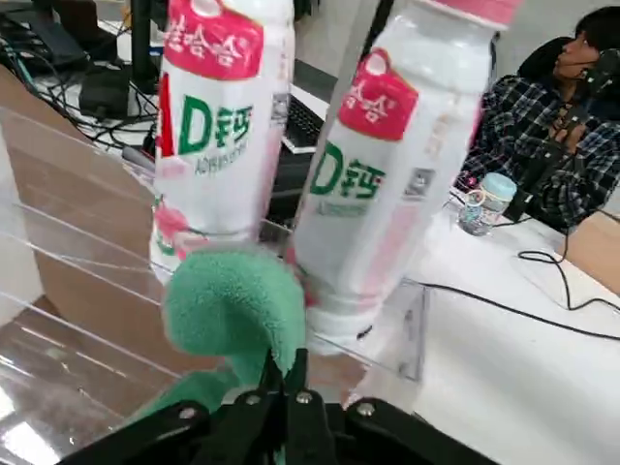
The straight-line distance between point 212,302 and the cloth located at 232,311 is 0.9 cm.
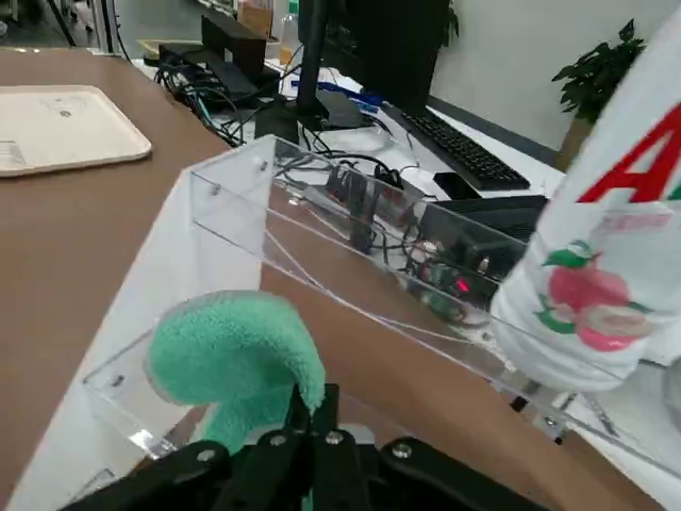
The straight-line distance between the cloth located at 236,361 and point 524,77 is 341.7 cm.
